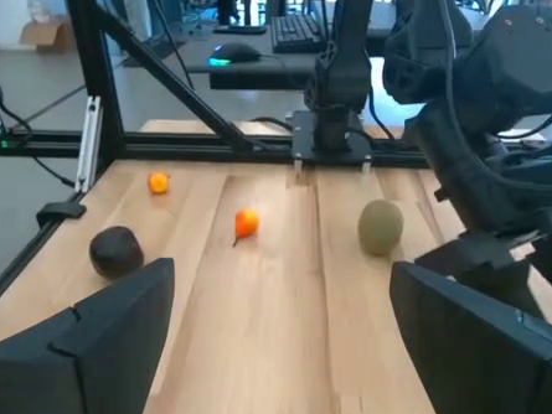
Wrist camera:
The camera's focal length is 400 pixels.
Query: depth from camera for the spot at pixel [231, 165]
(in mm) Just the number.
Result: 653
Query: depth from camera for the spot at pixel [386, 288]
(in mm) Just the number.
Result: 426
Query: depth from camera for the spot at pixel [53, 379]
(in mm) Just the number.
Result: 52
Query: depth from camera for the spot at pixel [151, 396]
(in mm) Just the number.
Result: 317
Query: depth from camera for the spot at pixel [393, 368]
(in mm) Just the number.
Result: 346
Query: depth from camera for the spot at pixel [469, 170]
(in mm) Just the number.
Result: 314
